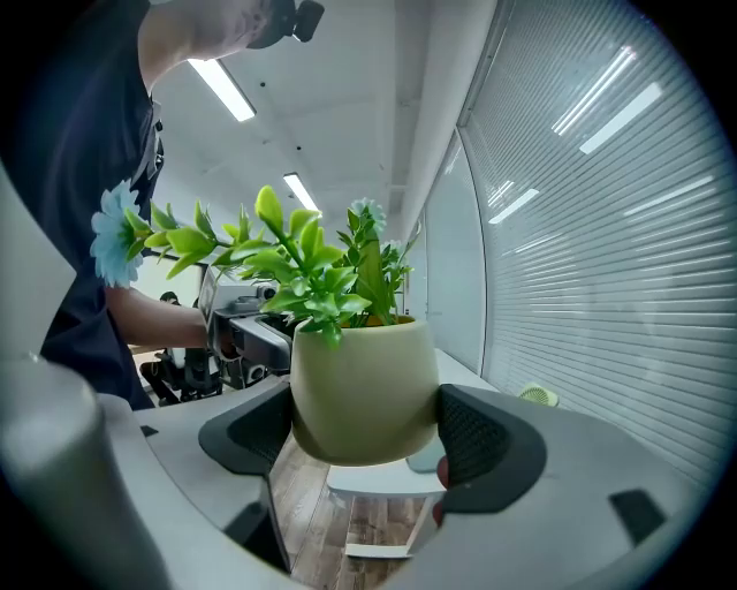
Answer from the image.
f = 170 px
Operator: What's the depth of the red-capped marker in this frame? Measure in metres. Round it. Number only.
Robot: not visible
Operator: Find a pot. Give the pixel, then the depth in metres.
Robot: (363, 390), 0.06 meters
